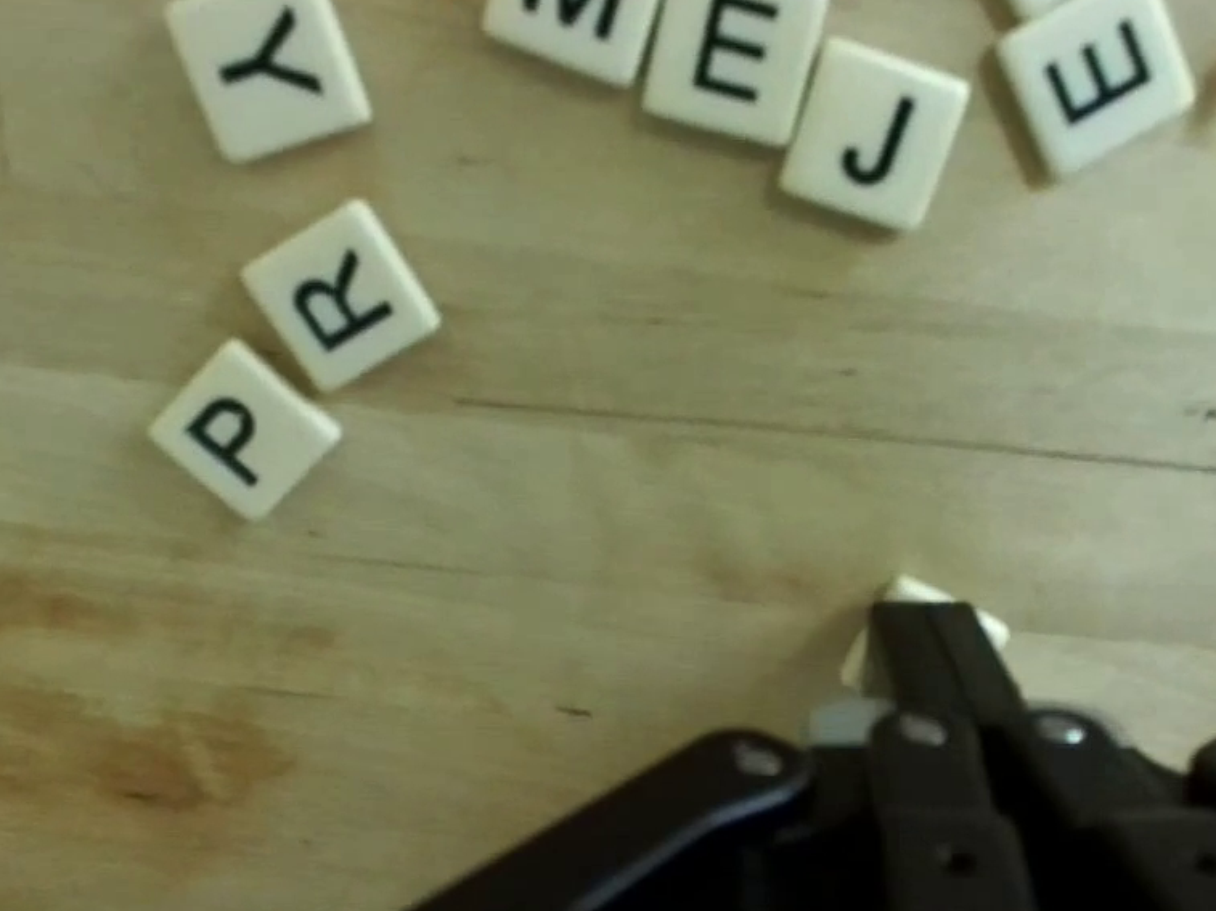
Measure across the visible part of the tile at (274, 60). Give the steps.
Real span ≈ 2.0 cm
Endpoints: (194, 91), (343, 35)
Span in the image = √((343 − 194)² + (91 − 35)²) = 159 px
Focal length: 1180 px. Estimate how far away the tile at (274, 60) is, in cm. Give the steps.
Depth = focal length × real span / span in the image = 1180 × 2.0 / 159 = 14.8 cm
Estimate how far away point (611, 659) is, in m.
0.179
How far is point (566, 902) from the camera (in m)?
0.098
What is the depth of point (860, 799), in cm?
12.3
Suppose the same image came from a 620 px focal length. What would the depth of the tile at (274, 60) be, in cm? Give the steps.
Depth = focal length × real span / span in the image = 620 × 2.0 / 159 = 7.8 cm
